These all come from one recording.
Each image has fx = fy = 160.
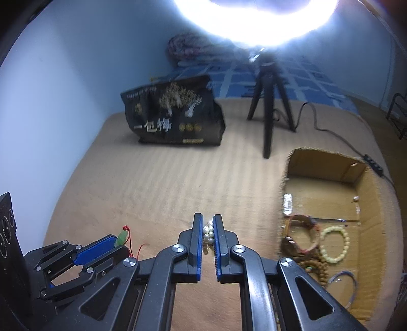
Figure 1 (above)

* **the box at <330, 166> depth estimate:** 19.9 cm.
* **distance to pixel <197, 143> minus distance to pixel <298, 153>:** 13.0 cm.
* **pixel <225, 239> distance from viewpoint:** 8.5 cm.
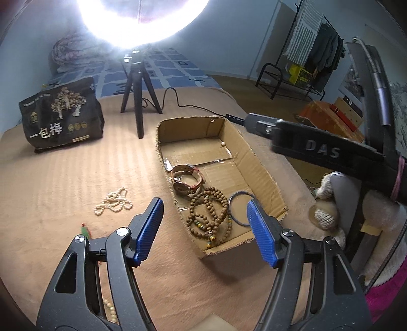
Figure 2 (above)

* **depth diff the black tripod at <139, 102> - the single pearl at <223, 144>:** -5.7 cm.
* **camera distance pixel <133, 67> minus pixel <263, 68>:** -132.2 cm.
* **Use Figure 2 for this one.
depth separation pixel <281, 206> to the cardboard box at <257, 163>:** 5.6 cm.
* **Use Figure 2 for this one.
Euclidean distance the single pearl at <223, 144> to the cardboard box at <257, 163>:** 10.8 cm.
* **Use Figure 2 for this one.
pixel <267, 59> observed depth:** 177.5 cm.
